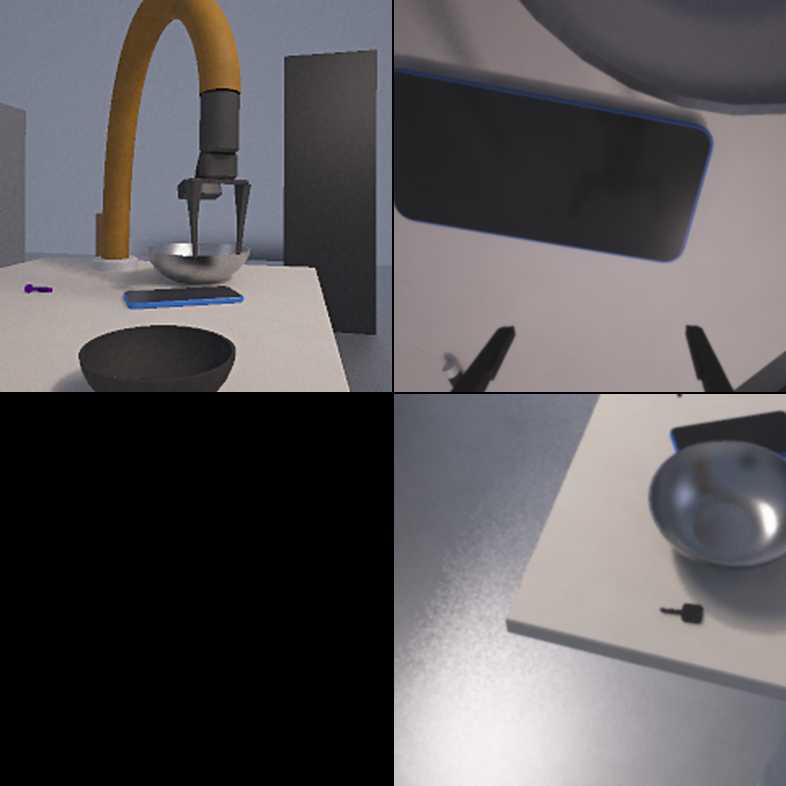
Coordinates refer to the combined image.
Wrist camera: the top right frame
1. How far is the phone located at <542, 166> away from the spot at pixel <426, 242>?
~89 mm.
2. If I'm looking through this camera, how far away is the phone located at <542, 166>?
~139 mm.
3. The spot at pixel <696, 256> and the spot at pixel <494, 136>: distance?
~125 mm.
